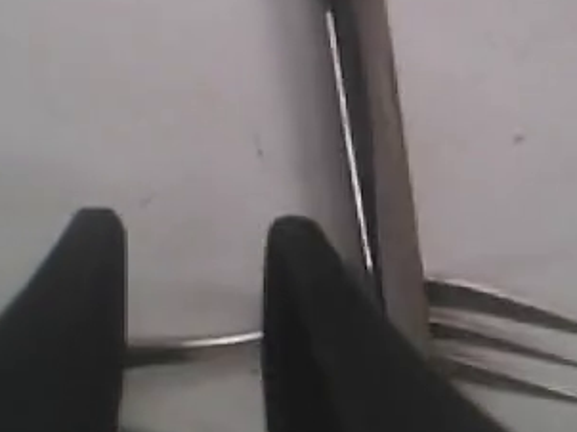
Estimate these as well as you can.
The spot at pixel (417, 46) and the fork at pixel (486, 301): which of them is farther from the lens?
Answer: the fork at pixel (486, 301)
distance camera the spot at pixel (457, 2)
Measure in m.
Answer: 0.152 m
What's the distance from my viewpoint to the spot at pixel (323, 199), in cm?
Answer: 16.6 cm
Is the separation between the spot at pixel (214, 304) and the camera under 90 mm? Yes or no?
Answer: no
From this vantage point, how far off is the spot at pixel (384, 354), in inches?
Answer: 3.9 in
